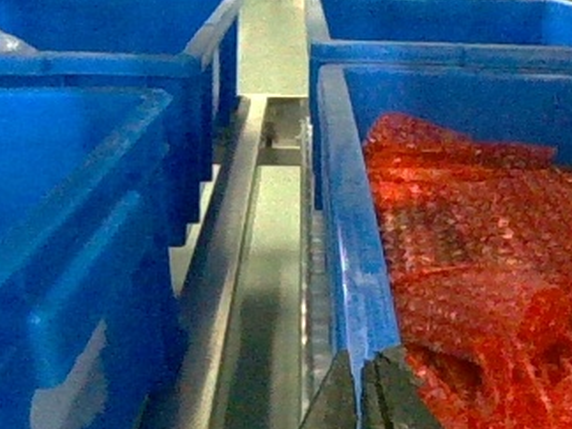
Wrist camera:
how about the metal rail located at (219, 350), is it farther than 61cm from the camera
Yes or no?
No.
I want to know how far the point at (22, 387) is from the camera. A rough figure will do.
22cm.
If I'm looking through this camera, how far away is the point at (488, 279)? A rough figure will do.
37cm.
